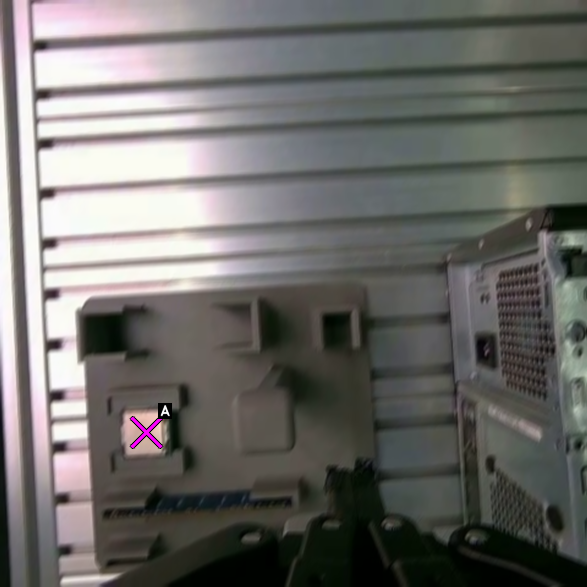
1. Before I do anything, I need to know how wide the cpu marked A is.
35mm
